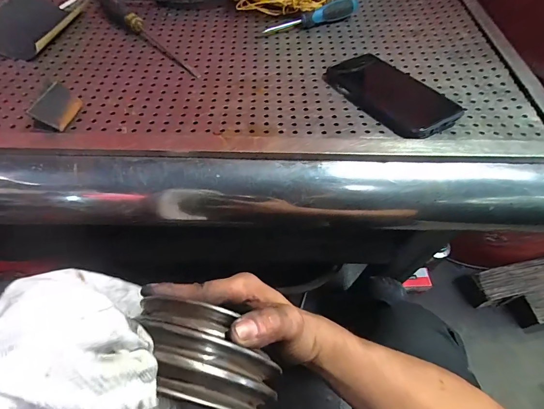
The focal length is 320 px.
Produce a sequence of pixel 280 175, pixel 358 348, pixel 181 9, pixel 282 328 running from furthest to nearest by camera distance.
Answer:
pixel 181 9 → pixel 280 175 → pixel 358 348 → pixel 282 328

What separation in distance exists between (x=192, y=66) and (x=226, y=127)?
14.9 cm

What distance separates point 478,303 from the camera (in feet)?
2.896

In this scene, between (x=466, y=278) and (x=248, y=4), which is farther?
(x=466, y=278)

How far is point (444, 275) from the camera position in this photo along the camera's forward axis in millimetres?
902

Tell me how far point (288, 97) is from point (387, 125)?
0.129 metres

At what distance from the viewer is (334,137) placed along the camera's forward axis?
13.96 inches

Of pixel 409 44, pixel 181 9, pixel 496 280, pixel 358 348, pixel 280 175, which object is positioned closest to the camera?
pixel 358 348

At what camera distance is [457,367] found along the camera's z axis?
14.53 inches

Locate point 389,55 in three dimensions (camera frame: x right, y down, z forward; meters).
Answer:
(0.174, -0.219, 0.475)

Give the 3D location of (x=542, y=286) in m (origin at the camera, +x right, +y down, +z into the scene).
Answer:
(0.701, 0.211, 0.830)

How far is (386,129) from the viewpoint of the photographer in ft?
1.204

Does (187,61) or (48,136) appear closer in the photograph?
(48,136)

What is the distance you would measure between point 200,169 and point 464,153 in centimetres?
28.1

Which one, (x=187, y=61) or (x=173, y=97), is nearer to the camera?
(x=173, y=97)

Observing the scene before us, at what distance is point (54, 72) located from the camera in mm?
431

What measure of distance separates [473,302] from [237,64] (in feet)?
2.884

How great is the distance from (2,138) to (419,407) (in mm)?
483

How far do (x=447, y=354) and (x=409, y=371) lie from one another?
108 millimetres

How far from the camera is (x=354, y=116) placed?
386 mm

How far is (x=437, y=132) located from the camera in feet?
1.182

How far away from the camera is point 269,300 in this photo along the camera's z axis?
27.0 centimetres

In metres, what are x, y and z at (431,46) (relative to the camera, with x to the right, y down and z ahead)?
(0.240, -0.238, 0.483)
